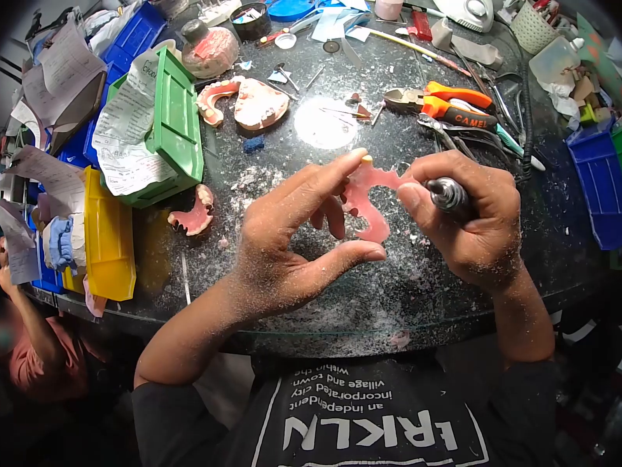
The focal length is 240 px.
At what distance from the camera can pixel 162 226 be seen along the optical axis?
0.852ft

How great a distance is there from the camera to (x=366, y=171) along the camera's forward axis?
0.147m

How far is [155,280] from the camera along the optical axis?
0.262 meters

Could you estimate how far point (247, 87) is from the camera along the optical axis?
22.5cm

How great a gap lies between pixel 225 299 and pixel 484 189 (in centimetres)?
19.5

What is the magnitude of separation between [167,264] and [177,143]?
0.148m

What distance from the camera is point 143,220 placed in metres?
0.261

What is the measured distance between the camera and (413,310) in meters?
0.240

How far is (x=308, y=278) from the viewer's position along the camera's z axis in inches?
6.09

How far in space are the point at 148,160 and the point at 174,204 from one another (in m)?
0.065

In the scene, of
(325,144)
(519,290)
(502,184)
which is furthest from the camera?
(325,144)

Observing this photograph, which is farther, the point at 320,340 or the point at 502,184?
the point at 320,340

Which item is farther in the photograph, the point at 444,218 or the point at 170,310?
the point at 170,310

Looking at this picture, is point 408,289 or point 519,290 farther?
point 408,289

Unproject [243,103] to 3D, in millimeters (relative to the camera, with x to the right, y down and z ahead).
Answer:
(-76, -147, 233)

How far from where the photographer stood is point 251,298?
6.19 inches

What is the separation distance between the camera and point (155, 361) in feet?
0.634

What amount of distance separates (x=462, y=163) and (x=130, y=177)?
0.289 m

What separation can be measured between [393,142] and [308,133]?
401 mm

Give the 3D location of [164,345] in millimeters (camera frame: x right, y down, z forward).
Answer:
(-152, 114, 194)

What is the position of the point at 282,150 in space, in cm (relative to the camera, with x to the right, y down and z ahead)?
(-3.1, -9.0, 24.8)

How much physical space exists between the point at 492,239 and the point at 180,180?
0.894 feet

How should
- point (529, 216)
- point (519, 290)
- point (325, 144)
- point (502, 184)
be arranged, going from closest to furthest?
point (502, 184)
point (519, 290)
point (529, 216)
point (325, 144)
